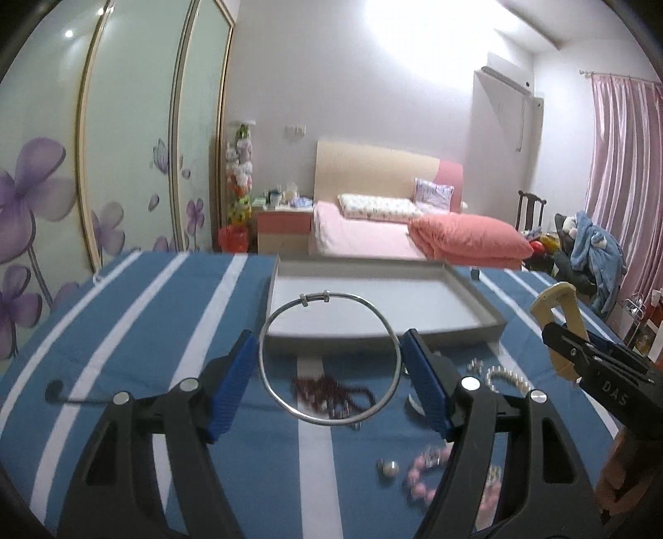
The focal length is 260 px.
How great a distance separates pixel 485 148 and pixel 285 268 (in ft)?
9.224

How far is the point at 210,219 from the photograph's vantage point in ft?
6.478

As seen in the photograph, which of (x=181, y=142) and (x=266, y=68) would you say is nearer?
(x=181, y=142)

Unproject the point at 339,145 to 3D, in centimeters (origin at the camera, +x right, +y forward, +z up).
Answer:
(7.5, 203.2, 108.5)

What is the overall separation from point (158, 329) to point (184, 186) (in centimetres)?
148.0

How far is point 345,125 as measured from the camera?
2.001 meters

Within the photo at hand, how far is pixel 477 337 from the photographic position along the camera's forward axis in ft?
0.963

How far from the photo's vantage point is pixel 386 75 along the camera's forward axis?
5.906ft

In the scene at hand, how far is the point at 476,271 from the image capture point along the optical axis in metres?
0.529

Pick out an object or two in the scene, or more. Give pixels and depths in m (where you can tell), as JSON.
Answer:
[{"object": "grey tray", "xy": [489, 319]}, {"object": "pearl bracelet", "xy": [505, 375]}, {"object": "bed", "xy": [373, 236], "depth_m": 1.587}, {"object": "single pearl", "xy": [388, 467], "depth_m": 0.150}, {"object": "pink bead bracelet", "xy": [422, 476]}, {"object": "silver cuff", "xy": [414, 404]}]

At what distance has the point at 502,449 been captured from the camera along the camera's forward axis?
15.6 centimetres

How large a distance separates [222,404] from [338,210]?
2.048 metres

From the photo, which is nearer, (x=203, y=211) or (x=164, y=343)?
(x=164, y=343)

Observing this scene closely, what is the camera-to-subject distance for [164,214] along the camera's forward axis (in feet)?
4.012

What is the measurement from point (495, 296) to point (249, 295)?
17.83 inches

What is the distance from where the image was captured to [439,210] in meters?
2.088

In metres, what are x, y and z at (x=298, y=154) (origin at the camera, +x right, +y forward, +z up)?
(-0.282, 2.075, 1.019)

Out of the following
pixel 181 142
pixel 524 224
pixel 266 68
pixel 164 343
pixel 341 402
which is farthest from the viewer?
pixel 524 224
